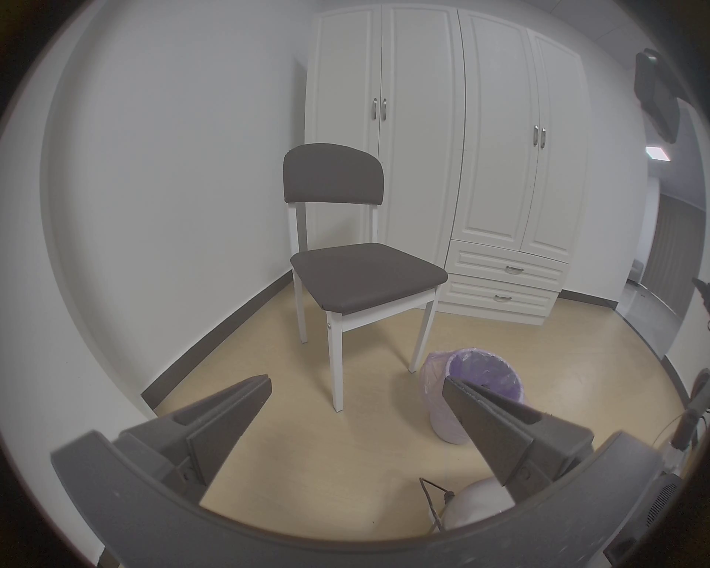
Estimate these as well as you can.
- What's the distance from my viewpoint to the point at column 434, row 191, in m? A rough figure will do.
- 0.82 m
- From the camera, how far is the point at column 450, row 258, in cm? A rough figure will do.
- 94 cm
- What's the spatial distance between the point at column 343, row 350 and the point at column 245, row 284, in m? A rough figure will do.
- 0.62 m
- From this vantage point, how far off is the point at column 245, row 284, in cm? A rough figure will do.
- 94 cm
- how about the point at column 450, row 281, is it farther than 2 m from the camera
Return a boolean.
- False
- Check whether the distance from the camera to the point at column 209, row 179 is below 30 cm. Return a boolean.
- False
